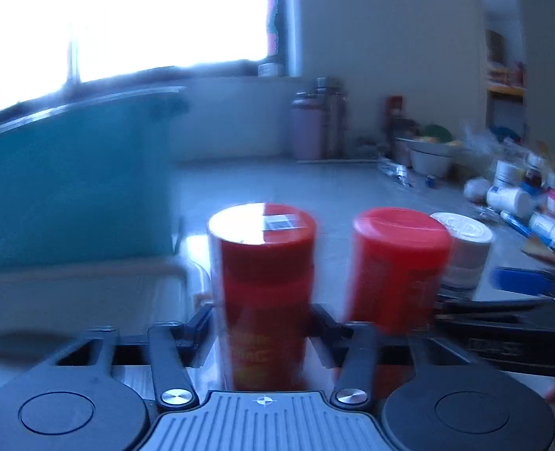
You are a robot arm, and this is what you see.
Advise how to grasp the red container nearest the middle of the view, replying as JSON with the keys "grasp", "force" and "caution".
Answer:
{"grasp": "close the fingers around the sides of the body, below the cap", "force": "gentle but firm", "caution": "keep it upright and avoid knocking the red container beside it"}
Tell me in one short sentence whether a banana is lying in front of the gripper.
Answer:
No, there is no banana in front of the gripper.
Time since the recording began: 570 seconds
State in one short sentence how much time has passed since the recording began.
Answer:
570 seconds have passed since the recording began.
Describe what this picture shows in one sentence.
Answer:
A gripper's dark fingers are held close to red-capped red containers on a cluttered table, with a teal bin to the left and a bright window behind.
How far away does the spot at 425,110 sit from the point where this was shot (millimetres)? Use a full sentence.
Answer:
In this image, the depth of the spot at 425,110 is roughly 898 millimetres.
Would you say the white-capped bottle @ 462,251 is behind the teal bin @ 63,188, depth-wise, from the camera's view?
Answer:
nope
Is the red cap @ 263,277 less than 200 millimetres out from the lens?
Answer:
yep
